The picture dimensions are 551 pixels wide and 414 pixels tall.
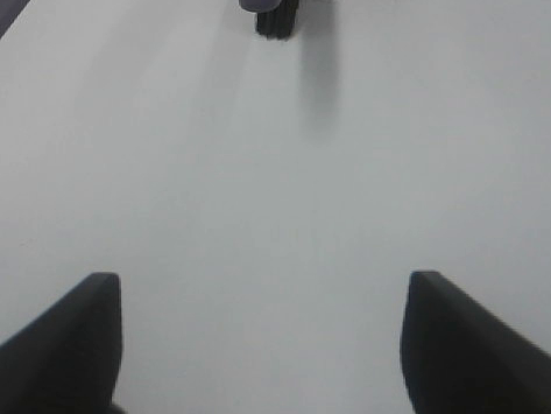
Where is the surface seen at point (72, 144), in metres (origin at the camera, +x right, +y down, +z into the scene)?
(-0.159, -0.049, 0.452)

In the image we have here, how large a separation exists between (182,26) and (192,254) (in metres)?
0.242

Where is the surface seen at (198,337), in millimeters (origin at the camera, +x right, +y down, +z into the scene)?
(-47, 80, 364)

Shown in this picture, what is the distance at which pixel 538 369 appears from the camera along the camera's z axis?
8.4 centimetres

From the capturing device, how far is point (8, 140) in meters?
0.456

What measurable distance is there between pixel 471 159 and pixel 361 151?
0.080 meters

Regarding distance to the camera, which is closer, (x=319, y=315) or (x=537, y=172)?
(x=319, y=315)

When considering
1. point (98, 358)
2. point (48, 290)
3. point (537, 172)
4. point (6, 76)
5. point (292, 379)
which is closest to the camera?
point (98, 358)

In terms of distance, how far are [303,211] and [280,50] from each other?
0.171 m

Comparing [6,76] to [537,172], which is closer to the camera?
[537,172]

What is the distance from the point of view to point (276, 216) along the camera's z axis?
411 millimetres

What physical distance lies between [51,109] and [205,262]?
0.198 metres

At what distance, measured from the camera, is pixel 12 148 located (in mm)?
450

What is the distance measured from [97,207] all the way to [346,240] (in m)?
0.179

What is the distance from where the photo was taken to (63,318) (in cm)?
9.5

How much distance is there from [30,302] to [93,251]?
0.163ft

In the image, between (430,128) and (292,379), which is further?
(430,128)

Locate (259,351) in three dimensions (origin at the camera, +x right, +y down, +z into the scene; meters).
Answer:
(-0.010, 0.086, 0.359)

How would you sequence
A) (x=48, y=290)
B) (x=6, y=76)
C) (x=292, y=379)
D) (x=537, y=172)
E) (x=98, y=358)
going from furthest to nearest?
1. (x=6, y=76)
2. (x=537, y=172)
3. (x=48, y=290)
4. (x=292, y=379)
5. (x=98, y=358)

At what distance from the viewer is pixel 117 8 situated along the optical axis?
0.545 meters

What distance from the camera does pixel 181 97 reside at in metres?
0.477

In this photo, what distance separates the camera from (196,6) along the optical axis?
54.5 centimetres

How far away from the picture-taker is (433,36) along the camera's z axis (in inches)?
20.12
